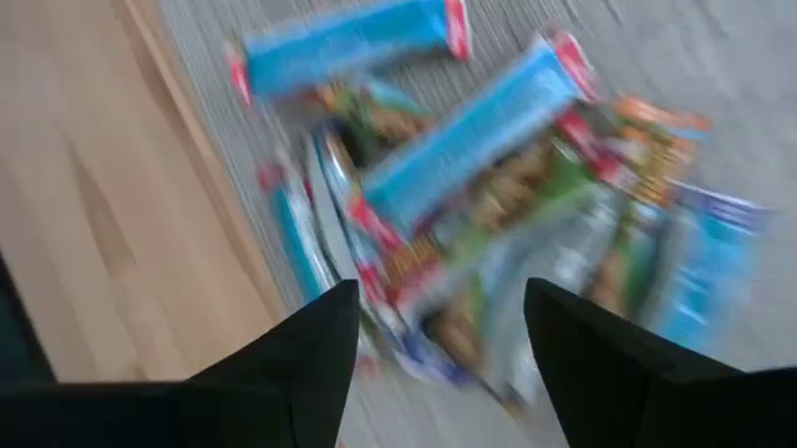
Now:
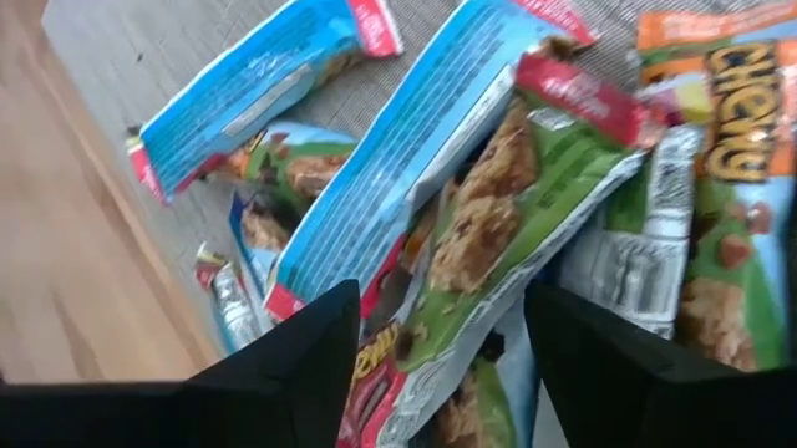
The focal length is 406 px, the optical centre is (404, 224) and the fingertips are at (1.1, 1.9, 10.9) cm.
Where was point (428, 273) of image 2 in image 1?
[469, 216]
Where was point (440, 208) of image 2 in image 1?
[483, 179]
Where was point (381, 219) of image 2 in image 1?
[448, 175]
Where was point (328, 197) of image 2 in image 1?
[418, 150]
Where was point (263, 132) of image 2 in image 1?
[350, 79]
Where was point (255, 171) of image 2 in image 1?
[344, 108]
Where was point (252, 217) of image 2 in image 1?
[331, 141]
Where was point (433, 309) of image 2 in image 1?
[473, 239]
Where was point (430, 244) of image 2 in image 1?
[475, 200]
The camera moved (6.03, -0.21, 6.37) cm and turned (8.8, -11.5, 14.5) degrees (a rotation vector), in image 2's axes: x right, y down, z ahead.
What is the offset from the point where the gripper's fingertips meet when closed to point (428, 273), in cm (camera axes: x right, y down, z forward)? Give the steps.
In image 1: (469, 216)
Lens distortion: small
With the camera's turn undone = (469, 216) rotated by (-8.8, 11.5, -14.5) degrees = (560, 252)
Shift in x = 560 − 428 = 132 px
Pixels from centre = 560 − 404 = 156 px
Depth = (focal length × move right − pixels from centre × move ahead) / shift = (406 × 6.03 − 156 × 6.37) / 132 = (2448.18 − 993.72) / 132 = 1454.46 / 132 = 11.0 cm
Right of the camera = (x − centre x) × depth / focal length = (428 − 404) × 11.0 / 406 = 0.7 cm
Down from the camera = (y − centre y) × depth / focal length = (273 − 224) × 11.0 / 406 = 1.3 cm
Offset = (right, down, depth) − fingertips = (0.7, 1.3, 11.0) − (1.1, 1.9, 10.9) = (-0.4, -0.6, 0.1) cm
Is that point where the fingertips would close? yes
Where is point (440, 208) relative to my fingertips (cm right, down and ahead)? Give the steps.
In image 1: (483, 179)
Lens distortion: small
With the camera's turn undone = (483, 179) rotated by (-8.8, 11.5, -14.5) degrees = (563, 210)
Shift in x = 563 − 440 = 123 px
Pixels from centre = 563 − 404 = 159 px
Depth = (focal length × move right − pixels from centre × move ahead) / shift = (406 × 6.03 − 159 × 6.37) / 123 = (2448.18 − 1012.83) / 123 = 1435.35 / 123 = 11.7 cm
Right of the camera = (x − centre x) × depth / focal length = (440 − 404) × 11.7 / 406 = 1.0 cm
Down from the camera = (y − centre y) × depth / focal length = (208 − 224) × 11.7 / 406 = -0.5 cm
Offset = (right, down, depth) − fingertips = (1.0, -0.5, 11.7) − (1.1, 1.9, 10.9) = (-0.1, -2.4, 0.8) cm
Is that point where the fingertips would close? no
